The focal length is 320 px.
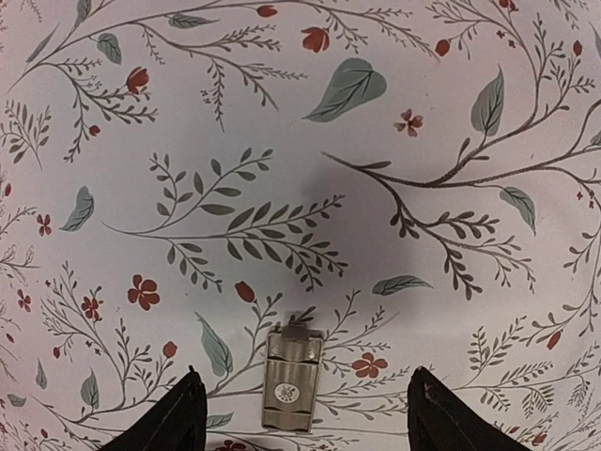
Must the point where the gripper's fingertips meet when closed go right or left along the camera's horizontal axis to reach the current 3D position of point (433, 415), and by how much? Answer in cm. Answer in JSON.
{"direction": "right", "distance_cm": 3.1}

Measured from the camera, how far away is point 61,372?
0.456ft

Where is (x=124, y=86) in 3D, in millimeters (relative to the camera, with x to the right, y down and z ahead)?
(-78, -60, 117)

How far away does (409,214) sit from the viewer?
119 millimetres

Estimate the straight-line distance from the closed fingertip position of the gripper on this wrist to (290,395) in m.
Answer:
0.044

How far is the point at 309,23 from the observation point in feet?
0.365

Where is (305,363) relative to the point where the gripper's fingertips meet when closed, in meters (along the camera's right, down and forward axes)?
(0.000, 0.006, 0.033)

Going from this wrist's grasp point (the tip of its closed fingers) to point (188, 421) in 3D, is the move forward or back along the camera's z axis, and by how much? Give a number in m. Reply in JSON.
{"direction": "back", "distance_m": 0.023}

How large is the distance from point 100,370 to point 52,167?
10.9cm

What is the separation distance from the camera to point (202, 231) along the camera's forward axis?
0.405 ft

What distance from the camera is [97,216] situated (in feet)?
0.411

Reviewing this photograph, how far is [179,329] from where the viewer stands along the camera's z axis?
0.426 feet

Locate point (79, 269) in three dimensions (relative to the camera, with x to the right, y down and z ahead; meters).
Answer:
(-0.108, 0.022, 0.129)

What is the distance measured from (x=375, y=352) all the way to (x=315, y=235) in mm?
57

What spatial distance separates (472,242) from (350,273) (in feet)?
0.173

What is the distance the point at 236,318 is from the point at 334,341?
4.2 cm

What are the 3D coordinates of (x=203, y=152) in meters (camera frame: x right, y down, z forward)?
(-0.039, -0.028, 0.120)

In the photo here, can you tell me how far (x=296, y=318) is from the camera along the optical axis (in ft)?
0.414

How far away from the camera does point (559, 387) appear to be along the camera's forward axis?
0.127m

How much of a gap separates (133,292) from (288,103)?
0.105m

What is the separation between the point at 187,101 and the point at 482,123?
121mm

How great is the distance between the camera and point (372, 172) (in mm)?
118
